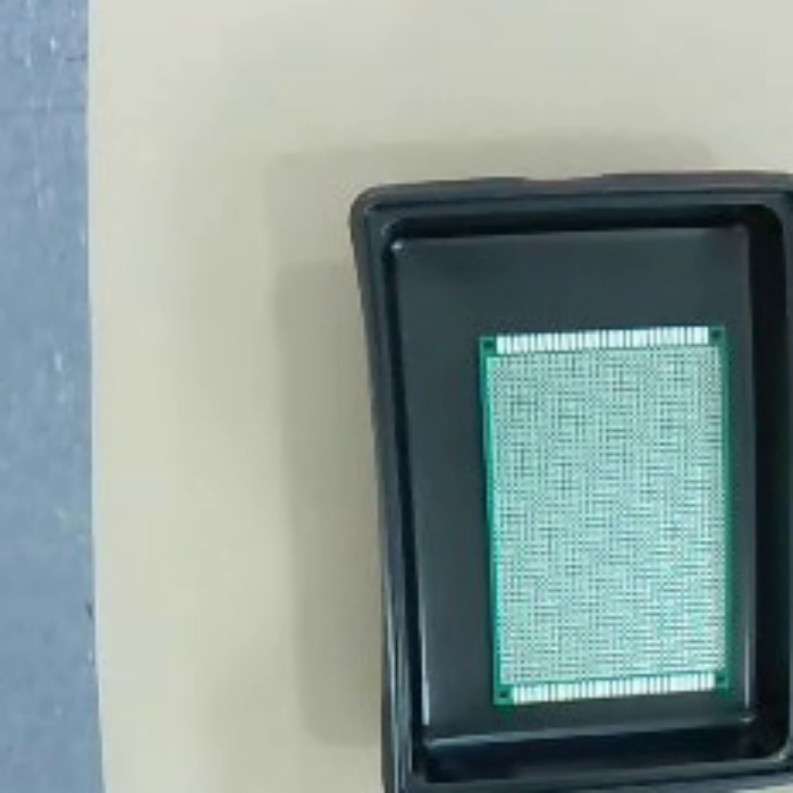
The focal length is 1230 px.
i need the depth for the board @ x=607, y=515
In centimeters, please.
38.2
